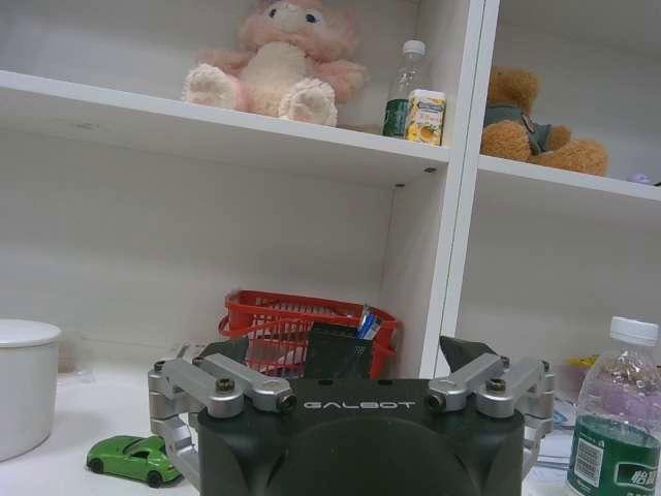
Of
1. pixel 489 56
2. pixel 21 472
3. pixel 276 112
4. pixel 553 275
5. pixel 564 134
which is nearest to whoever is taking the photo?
pixel 21 472

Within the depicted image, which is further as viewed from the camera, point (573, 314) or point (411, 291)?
point (573, 314)

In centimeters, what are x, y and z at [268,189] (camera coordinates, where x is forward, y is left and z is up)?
(70.9, 10.2, 10.7)

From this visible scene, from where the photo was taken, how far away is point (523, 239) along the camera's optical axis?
2.523 ft

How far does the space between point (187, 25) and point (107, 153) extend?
258 mm

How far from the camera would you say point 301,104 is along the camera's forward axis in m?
0.49

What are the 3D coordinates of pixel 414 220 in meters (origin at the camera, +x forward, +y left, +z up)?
(0.599, -0.130, 0.045)

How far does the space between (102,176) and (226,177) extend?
0.20m

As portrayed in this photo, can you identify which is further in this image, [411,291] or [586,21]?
[586,21]

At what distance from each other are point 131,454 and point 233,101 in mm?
400

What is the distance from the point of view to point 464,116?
0.50 meters

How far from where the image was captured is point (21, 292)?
0.66 m

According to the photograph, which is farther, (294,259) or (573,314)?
(573,314)

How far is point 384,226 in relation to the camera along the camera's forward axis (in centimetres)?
73.6

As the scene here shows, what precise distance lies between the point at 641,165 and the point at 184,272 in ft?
2.95

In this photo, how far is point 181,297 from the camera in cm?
69.4

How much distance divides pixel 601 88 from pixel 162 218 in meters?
0.86

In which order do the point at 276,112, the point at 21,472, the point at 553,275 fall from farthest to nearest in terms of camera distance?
1. the point at 553,275
2. the point at 276,112
3. the point at 21,472

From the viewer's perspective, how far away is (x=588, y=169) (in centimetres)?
55.7

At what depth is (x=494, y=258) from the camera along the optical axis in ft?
2.50

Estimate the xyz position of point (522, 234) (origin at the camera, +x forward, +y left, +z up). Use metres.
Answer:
(0.768, -0.373, 0.032)

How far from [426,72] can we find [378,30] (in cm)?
18.9

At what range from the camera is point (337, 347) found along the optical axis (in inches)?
17.83
